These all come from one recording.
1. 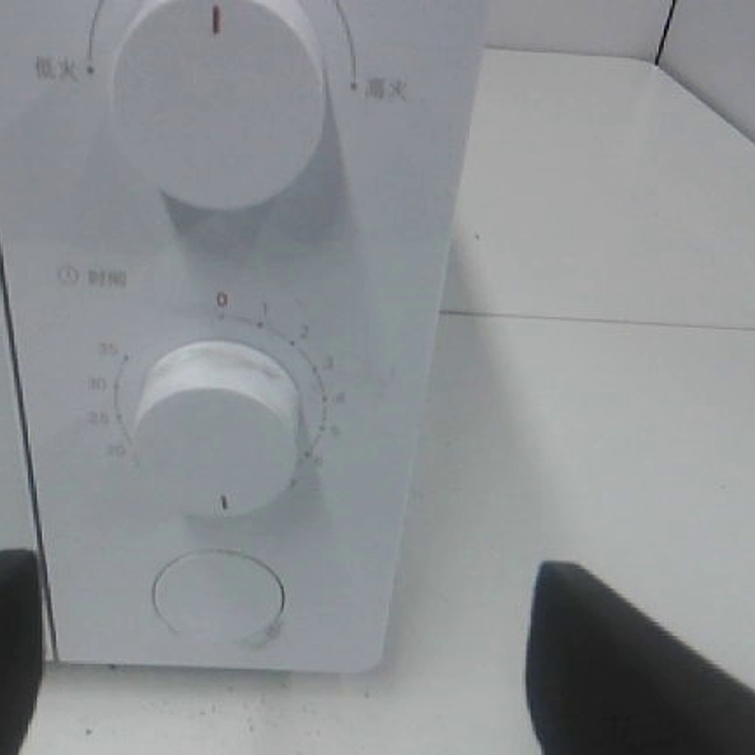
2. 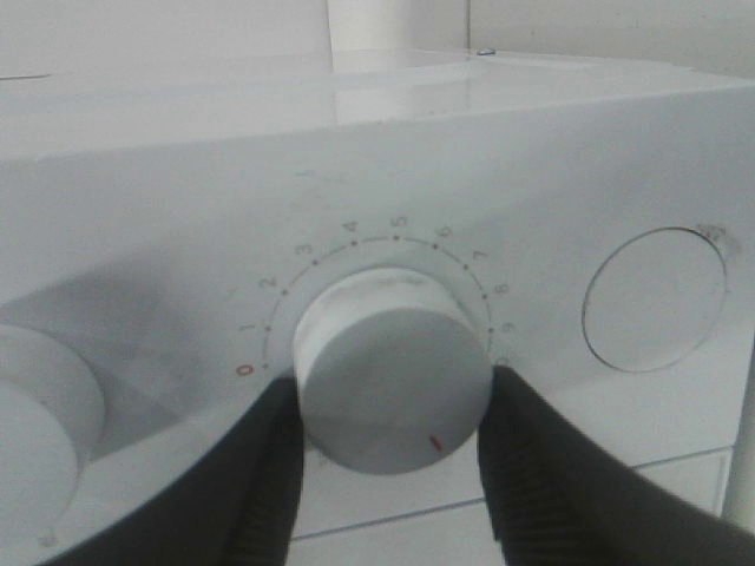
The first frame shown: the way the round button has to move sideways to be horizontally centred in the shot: right.
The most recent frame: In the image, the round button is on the right.
